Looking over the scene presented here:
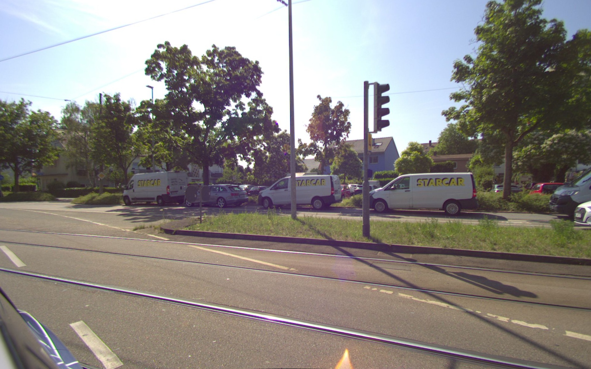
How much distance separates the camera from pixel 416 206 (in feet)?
47.4

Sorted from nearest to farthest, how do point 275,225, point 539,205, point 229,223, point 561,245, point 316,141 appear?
point 561,245 → point 275,225 → point 229,223 → point 539,205 → point 316,141

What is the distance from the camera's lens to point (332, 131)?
19.5 meters

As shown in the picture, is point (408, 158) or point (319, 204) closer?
point (319, 204)

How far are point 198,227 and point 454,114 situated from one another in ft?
43.5

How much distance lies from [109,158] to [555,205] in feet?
105

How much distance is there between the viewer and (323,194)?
1692cm

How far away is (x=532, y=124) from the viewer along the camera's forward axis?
16897mm

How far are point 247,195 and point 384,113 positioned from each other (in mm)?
14315

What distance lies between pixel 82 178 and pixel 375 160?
178ft

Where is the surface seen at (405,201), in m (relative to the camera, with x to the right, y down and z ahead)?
(5.41, 0.82, 14.49)

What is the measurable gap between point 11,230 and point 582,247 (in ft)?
52.6

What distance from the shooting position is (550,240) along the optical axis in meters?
6.14

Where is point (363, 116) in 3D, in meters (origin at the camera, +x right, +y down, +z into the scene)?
(1.72, -1.53, 7.22)

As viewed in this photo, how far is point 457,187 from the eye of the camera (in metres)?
13.6

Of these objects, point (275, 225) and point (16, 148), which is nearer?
point (275, 225)

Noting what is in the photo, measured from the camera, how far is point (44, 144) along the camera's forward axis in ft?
128

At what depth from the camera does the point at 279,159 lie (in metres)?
47.2

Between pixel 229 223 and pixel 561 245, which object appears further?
pixel 229 223

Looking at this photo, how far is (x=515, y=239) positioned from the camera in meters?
6.38

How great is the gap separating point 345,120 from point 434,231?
1324cm

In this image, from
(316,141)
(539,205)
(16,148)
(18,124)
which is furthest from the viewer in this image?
(18,124)

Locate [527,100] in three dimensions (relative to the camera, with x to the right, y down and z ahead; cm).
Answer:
(1052, -359, 1366)
